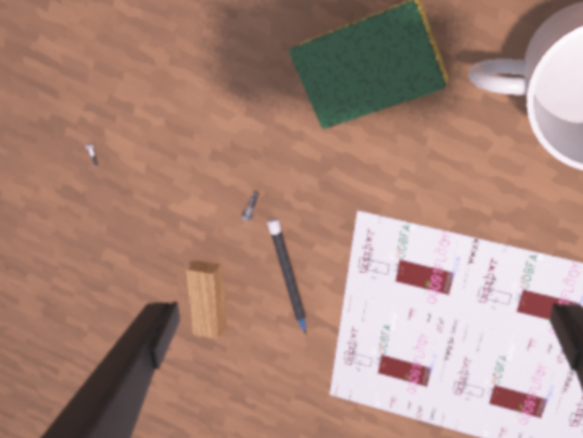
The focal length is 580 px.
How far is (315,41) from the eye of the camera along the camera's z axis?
0.41 m

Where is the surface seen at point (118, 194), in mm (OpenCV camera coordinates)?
(-160, -24, 574)

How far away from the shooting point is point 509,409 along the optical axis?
0.54 meters

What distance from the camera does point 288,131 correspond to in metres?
0.48

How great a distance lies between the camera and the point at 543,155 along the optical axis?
42.0 cm

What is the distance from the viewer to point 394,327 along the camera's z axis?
0.54 m

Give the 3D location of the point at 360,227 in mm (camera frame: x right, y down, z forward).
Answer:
(61, 7, 502)

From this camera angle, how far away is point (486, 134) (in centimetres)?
42.8

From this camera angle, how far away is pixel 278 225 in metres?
0.52

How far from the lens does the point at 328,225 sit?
1.681 feet
